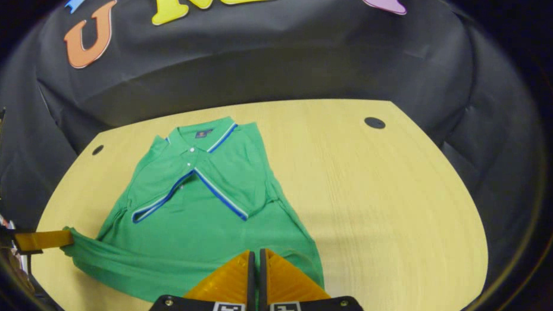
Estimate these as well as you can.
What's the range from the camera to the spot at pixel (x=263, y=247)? 21.2 centimetres
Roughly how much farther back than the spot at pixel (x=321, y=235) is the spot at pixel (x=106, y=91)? 20.0 centimetres
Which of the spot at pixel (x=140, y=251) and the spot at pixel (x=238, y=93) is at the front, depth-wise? the spot at pixel (x=140, y=251)
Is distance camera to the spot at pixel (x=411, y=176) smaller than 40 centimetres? yep
